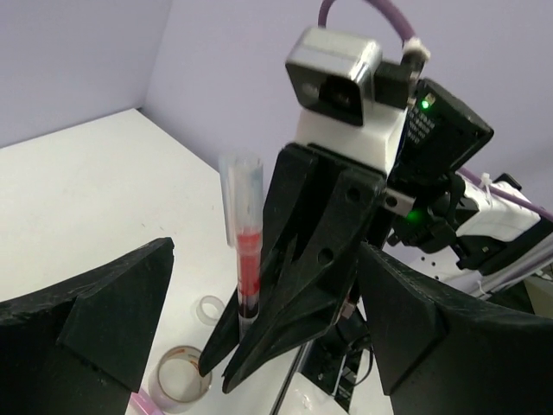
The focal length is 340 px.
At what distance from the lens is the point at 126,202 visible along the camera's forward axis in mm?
707

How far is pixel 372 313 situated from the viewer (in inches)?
4.85

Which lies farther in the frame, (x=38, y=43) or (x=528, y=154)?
(x=528, y=154)

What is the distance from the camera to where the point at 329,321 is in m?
0.203

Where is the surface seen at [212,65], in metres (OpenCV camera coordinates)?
(-0.156, -0.357, 0.832)

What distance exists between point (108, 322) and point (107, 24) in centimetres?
77.4

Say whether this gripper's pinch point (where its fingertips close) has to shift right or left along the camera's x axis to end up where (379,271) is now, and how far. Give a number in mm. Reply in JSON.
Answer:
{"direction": "right", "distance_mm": 41}

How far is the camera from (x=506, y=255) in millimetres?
452

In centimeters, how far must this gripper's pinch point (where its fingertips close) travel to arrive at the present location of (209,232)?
63.1

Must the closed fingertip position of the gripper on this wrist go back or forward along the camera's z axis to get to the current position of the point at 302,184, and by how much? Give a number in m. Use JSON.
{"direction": "forward", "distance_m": 0.032}

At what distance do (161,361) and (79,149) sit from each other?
50.2 centimetres

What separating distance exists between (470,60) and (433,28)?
91 mm

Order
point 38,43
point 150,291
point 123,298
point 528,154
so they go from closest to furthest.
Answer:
1. point 123,298
2. point 150,291
3. point 38,43
4. point 528,154

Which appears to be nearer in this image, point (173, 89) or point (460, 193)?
point (460, 193)

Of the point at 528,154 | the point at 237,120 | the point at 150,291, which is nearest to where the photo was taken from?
the point at 150,291

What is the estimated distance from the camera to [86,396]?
8.5cm

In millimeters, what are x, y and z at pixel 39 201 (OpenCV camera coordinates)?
(-433, -17, 614)

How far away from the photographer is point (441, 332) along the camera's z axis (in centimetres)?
7.2

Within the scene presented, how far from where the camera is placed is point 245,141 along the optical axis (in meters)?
0.893

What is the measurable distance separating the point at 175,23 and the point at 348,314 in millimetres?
848

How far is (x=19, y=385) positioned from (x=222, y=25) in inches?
33.55

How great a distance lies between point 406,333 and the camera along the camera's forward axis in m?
0.091

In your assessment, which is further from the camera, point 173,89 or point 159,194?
point 173,89

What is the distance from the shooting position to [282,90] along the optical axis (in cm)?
79.6

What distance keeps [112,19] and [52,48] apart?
140 mm

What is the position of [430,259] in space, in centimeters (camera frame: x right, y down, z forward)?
(24.2, 7.7, 53.0)

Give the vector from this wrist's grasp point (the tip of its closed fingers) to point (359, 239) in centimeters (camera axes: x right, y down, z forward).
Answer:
(4.8, -0.2, 2.4)
